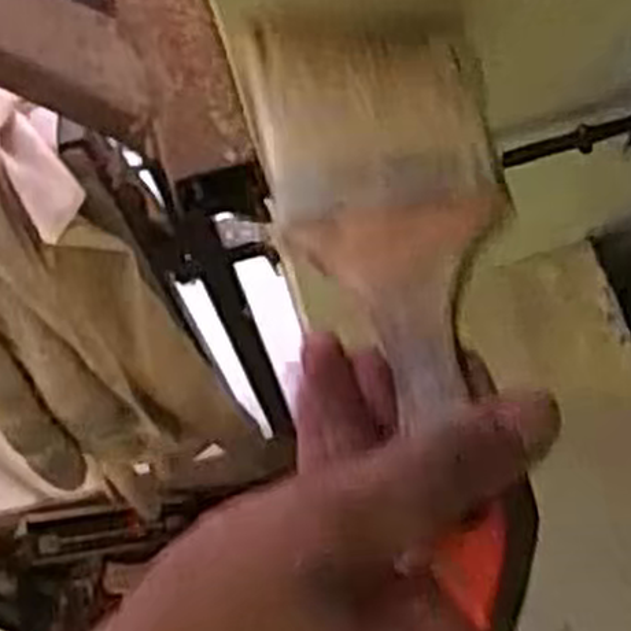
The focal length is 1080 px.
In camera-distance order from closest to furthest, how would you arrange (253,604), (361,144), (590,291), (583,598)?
(253,604) < (361,144) < (583,598) < (590,291)

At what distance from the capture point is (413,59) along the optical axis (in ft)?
1.196

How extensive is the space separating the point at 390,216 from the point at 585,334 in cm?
26.2

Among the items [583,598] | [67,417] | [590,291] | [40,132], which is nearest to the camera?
[583,598]

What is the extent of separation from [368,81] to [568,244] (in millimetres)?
258

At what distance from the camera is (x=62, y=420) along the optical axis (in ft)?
3.632

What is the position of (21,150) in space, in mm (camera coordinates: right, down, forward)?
(-230, -131, 878)

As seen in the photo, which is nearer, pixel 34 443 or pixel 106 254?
pixel 106 254

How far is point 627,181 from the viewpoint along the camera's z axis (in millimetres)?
551

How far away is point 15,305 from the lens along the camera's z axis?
96.4 centimetres

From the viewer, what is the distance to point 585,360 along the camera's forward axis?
0.552 meters

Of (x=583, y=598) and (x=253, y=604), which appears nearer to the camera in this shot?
(x=253, y=604)

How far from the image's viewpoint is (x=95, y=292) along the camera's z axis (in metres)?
0.974

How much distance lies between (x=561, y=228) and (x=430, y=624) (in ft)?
1.160

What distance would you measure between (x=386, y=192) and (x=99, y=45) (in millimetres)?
189

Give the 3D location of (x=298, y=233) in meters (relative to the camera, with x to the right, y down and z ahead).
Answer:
(-0.005, -0.025, 0.333)

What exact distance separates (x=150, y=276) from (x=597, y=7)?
703mm

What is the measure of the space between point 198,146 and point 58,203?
0.442 meters

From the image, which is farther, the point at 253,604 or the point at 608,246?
the point at 608,246

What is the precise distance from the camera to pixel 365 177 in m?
0.340

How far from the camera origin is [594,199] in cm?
56.2

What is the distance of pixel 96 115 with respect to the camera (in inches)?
18.41

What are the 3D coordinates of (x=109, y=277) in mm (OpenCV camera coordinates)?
(-182, -34, 982)
